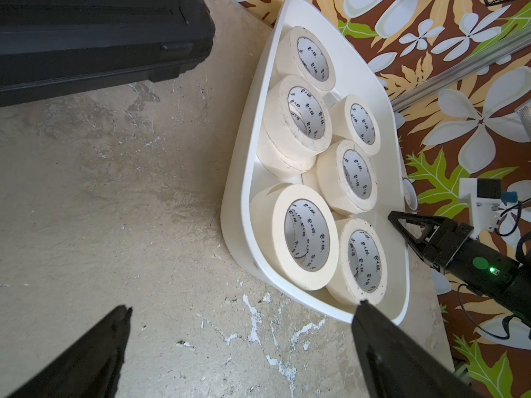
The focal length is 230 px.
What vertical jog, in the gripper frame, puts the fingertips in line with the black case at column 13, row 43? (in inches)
up by 3.9 in

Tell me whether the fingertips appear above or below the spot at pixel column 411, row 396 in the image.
above

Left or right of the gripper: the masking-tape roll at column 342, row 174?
right

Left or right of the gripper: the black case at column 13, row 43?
left

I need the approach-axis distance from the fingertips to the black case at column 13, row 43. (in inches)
roughly 4.9 in

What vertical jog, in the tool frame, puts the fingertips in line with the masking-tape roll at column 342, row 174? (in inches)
down by 2.1 in

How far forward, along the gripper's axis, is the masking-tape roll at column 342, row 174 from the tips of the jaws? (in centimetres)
roughly 25.4 cm

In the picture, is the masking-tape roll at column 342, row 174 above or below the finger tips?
above

